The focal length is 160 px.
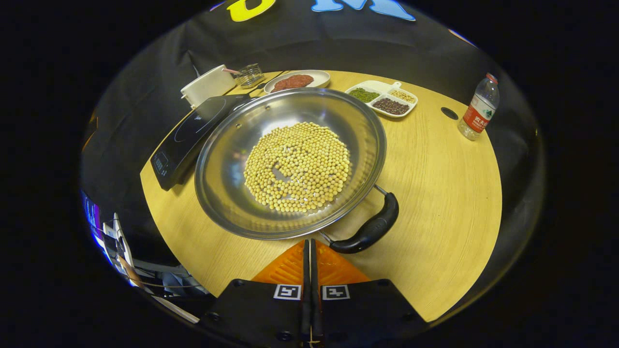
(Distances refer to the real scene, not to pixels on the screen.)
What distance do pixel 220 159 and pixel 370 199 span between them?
9.53 inches

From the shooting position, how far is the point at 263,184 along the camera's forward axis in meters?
0.224

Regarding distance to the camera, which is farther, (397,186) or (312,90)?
(312,90)

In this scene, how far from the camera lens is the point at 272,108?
25.4cm

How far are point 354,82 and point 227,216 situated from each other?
48.8 centimetres

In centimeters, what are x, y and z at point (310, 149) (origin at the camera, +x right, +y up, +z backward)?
(-0.1, 5.1, -23.9)

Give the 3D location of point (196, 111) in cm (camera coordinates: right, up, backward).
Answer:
(-39.1, 25.9, -37.6)

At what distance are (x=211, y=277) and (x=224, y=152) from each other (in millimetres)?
249

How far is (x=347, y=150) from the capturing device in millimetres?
220

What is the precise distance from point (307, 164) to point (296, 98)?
140mm

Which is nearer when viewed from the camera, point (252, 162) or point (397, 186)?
point (397, 186)

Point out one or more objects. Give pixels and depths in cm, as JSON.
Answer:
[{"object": "induction cooktop", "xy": [186, 133], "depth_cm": 30.8}, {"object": "wooden bench", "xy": [435, 193], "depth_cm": 17.6}]

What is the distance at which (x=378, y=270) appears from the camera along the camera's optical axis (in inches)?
5.73

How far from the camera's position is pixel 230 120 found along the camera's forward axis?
233 millimetres

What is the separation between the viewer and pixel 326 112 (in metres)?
0.240

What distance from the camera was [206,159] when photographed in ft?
0.671

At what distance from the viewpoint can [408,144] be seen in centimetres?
22.8

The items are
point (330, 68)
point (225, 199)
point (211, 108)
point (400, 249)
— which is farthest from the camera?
point (330, 68)
